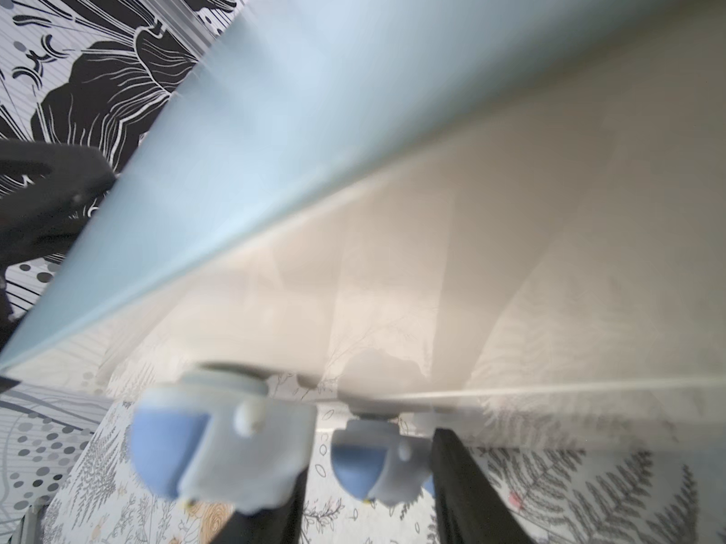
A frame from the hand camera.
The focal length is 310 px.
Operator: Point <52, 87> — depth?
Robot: 43.2 cm
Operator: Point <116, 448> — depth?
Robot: 40.3 cm
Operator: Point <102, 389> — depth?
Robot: 10.3 cm
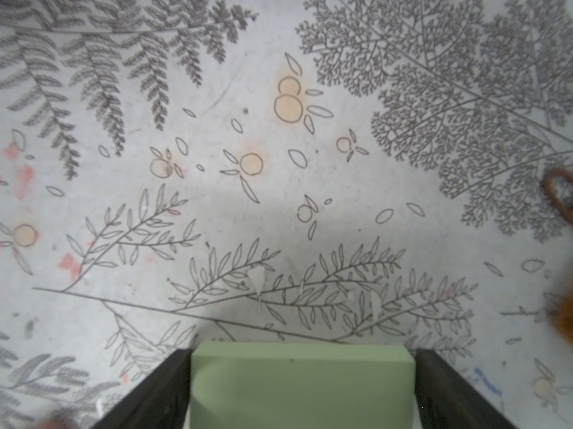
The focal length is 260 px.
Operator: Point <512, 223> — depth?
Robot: 9.5 cm
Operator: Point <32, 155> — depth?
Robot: 10.5 cm
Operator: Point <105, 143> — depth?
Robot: 10.3 cm
